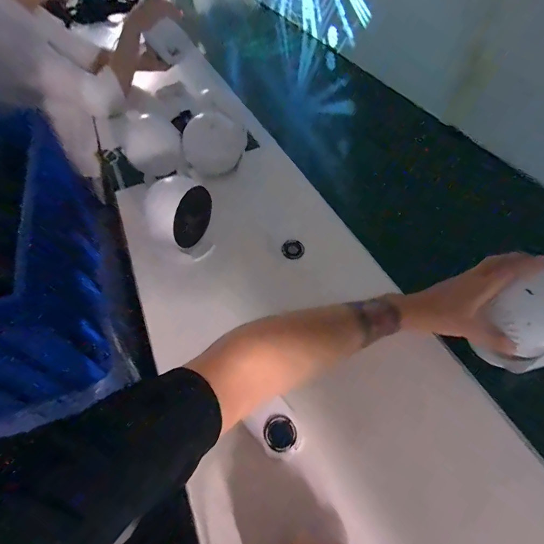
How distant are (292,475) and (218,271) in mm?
364

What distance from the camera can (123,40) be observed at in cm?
93.6

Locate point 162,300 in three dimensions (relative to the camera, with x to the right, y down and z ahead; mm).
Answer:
(-190, 49, 583)

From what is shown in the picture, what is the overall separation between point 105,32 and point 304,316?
200.8cm

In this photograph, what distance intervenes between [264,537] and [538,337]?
1.286 feet

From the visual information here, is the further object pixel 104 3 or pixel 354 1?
pixel 104 3

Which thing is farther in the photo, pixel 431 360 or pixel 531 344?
pixel 431 360

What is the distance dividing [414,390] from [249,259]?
36.8 cm

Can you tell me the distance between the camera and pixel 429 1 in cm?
93.7

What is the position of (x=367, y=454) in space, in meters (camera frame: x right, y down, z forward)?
(0.134, 0.255, 0.470)

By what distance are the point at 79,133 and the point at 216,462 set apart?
3.393 ft

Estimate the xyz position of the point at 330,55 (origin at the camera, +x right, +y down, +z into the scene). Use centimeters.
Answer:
(20.9, -77.4, 120.3)

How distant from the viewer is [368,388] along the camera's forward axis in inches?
19.94

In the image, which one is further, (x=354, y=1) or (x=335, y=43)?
(x=335, y=43)

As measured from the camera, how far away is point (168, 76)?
1081 mm

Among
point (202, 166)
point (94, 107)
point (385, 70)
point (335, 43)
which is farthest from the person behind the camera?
point (335, 43)

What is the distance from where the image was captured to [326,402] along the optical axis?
1.683 ft

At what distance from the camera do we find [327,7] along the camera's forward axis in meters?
1.195

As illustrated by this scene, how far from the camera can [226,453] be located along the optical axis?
0.402 metres

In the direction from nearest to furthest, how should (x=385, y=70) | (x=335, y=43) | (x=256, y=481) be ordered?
(x=256, y=481), (x=385, y=70), (x=335, y=43)

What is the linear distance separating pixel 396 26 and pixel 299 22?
1.974ft

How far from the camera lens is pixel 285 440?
410 millimetres

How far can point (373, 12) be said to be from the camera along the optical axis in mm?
1023
